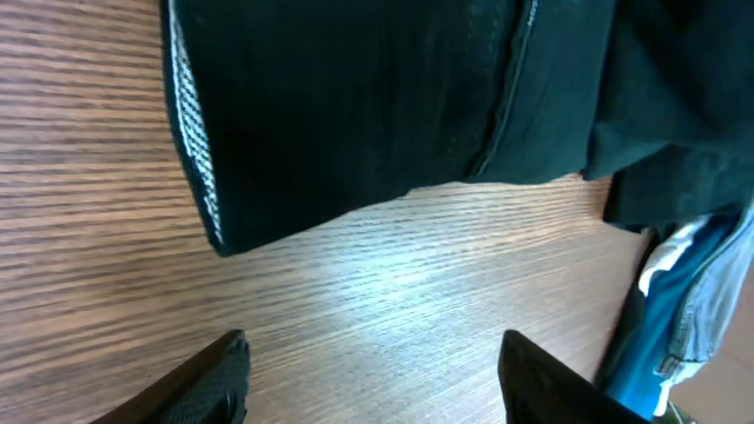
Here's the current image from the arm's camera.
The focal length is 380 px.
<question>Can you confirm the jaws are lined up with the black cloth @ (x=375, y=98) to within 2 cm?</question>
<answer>No</answer>
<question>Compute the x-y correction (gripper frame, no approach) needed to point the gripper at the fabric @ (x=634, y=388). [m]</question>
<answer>Right: 0.28 m and down: 0.28 m</answer>
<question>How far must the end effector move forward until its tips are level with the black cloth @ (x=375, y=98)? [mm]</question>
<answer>22 mm</answer>
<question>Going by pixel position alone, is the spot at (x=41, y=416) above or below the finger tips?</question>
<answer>Below</answer>
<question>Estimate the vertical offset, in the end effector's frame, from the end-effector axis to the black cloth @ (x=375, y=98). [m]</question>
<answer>Up: 0.06 m</answer>
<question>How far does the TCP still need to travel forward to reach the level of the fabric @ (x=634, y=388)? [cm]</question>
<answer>21 cm</answer>
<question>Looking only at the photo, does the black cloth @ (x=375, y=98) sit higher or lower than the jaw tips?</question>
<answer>Higher</answer>
